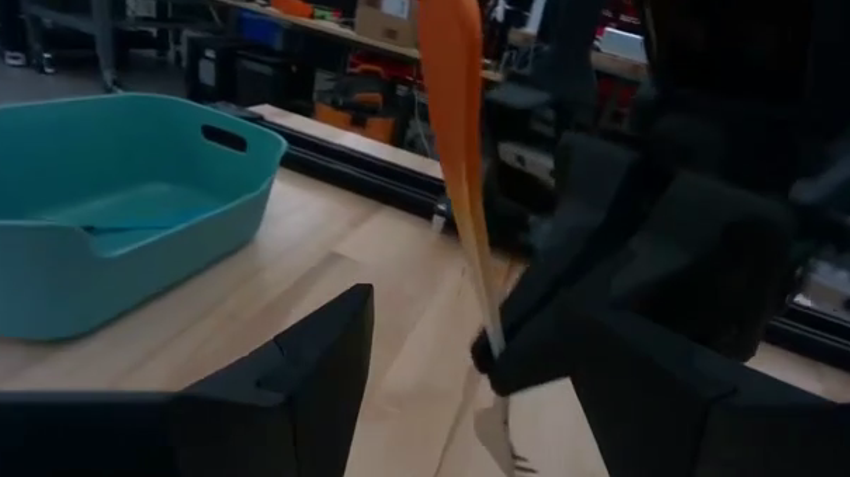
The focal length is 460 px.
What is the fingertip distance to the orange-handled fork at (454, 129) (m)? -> 0.048 m in a straight line.
